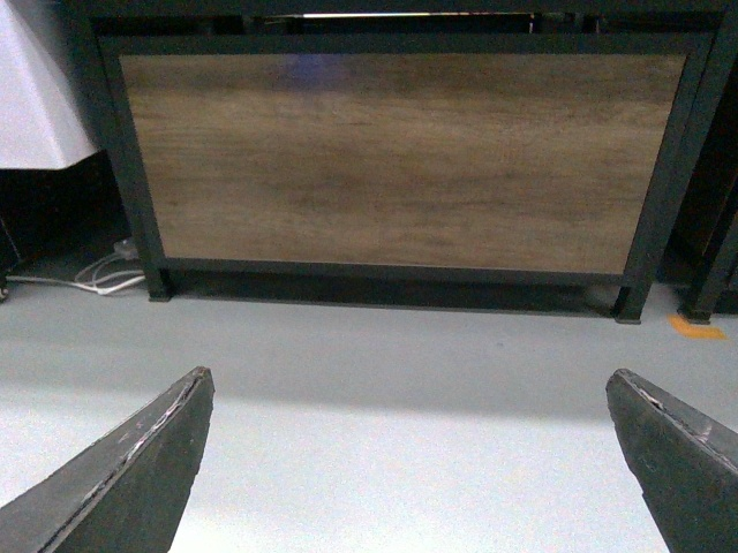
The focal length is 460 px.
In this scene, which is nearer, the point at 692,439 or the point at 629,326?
the point at 692,439

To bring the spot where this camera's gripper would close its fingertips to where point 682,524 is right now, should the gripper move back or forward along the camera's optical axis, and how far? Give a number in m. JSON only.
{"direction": "back", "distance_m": 0.021}

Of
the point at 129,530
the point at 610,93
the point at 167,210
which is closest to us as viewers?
the point at 129,530

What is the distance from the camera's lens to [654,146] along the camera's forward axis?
803 mm

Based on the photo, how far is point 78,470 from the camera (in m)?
0.07

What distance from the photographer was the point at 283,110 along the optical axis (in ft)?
2.68

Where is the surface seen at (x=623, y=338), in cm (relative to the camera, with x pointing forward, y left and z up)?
(94.5, -52.6, -11.6)

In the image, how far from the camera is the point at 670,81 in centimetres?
75.1

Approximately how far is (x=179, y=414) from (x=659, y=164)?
951mm

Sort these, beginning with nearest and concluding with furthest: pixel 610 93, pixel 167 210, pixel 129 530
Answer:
1. pixel 129 530
2. pixel 610 93
3. pixel 167 210

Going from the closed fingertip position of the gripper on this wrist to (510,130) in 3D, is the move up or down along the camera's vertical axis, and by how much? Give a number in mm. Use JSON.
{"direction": "up", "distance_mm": 290}

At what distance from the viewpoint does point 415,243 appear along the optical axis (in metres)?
0.94

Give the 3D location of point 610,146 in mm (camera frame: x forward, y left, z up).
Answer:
(808, -428, 240)

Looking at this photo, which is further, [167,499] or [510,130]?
[510,130]

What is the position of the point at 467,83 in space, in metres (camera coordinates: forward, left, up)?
(0.770, -0.166, 0.335)

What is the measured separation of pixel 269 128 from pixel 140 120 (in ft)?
0.81

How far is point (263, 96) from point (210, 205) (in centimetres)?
25.5

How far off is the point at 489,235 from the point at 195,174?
23.37 inches

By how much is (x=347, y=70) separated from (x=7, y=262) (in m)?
1.03

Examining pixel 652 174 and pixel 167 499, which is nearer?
pixel 167 499

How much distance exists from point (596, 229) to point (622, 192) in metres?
0.08

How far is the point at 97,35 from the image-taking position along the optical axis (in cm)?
78.5

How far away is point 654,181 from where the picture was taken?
83.4 cm

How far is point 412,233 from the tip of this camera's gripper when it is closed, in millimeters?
841

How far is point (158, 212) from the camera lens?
3.139 ft

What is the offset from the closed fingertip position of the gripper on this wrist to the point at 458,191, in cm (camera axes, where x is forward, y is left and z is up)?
(77.1, -16.1, 19.4)

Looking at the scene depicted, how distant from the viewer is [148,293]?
3.564 feet
